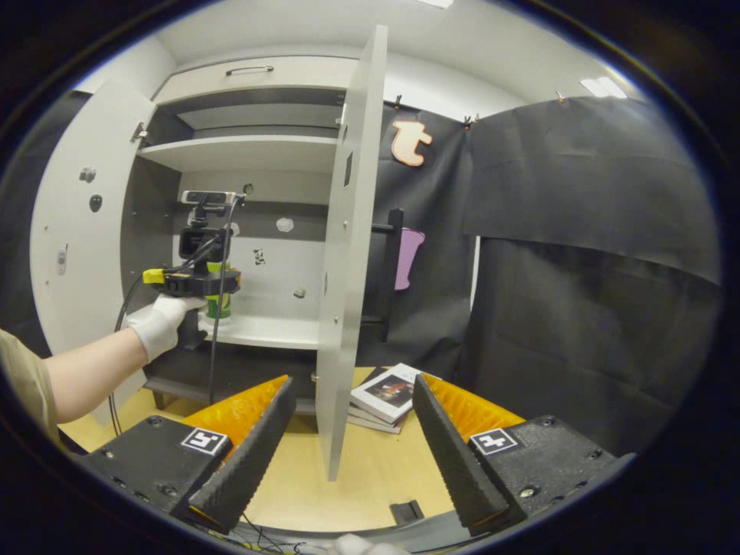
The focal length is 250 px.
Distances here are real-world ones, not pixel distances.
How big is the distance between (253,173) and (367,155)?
23.76 inches

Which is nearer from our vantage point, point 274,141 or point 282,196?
point 274,141

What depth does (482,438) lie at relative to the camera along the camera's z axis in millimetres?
65

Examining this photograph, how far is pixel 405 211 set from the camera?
3.224 feet

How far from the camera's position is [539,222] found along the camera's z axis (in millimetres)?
674

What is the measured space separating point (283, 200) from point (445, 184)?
0.720 meters

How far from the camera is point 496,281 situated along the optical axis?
0.895 m

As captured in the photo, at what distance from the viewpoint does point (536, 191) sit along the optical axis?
669mm

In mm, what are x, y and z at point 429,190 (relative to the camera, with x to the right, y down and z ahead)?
(262, -423, 988)

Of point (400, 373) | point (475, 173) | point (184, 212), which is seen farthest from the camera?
point (475, 173)

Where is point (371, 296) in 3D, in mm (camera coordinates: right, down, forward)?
(9, 87, 1008)

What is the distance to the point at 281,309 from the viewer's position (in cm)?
72.4

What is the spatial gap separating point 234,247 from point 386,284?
0.594m

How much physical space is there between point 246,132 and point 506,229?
96.8 centimetres

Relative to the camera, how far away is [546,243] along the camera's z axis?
0.679m

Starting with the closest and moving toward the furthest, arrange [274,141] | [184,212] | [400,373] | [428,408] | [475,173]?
[428,408] → [274,141] → [184,212] → [400,373] → [475,173]

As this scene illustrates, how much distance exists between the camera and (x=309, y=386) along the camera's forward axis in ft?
1.918

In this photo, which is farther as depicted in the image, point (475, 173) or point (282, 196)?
point (475, 173)

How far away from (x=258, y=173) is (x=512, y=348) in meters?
1.090

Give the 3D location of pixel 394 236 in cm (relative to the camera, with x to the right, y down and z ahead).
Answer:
(2.3, -4.3, 22.3)

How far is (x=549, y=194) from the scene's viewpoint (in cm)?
62.1

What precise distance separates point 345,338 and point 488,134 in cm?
117.4
